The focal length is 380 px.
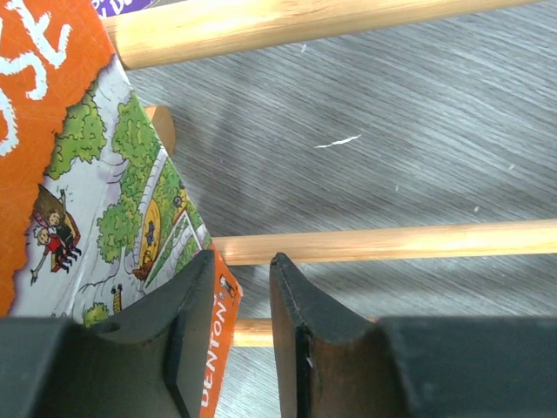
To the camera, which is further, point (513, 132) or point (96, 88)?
point (513, 132)

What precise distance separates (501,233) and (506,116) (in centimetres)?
6.9

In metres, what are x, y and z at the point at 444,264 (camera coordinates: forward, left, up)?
(0.220, -0.093, -0.031)

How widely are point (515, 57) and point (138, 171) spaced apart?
0.640 feet

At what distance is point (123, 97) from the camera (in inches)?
4.18

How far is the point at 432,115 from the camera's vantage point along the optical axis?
0.21 metres

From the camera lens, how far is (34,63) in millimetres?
76

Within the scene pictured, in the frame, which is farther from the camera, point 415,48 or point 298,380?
point 415,48

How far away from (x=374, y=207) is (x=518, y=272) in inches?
3.32

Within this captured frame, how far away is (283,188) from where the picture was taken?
0.23 metres

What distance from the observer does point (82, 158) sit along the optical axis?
9.2cm

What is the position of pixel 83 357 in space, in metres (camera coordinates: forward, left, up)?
(0.038, 0.021, -0.016)

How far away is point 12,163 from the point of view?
0.241ft

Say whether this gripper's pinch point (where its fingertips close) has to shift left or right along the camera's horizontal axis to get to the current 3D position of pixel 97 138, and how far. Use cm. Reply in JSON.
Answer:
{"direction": "left", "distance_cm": 3.3}

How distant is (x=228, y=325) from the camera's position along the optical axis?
0.18 metres

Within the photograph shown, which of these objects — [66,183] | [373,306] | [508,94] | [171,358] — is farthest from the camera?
[373,306]

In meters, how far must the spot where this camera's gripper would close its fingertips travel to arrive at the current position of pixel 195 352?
0.06

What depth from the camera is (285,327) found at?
3.46 inches

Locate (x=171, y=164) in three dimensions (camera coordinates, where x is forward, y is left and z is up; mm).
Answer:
(137, 40, 17)

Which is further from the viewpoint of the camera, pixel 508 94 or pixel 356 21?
pixel 508 94

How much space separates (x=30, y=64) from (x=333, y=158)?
0.549ft

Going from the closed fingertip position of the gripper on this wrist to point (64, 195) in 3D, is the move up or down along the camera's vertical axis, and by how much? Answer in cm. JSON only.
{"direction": "up", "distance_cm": 2.3}

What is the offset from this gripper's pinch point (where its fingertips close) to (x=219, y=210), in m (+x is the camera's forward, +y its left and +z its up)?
(0.086, 0.022, 0.019)

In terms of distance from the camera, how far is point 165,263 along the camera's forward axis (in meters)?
0.14

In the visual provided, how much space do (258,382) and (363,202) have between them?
5.39 inches

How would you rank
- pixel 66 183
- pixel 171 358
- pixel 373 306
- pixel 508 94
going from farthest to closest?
pixel 373 306, pixel 508 94, pixel 66 183, pixel 171 358

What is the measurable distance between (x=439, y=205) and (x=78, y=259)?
18.7 cm
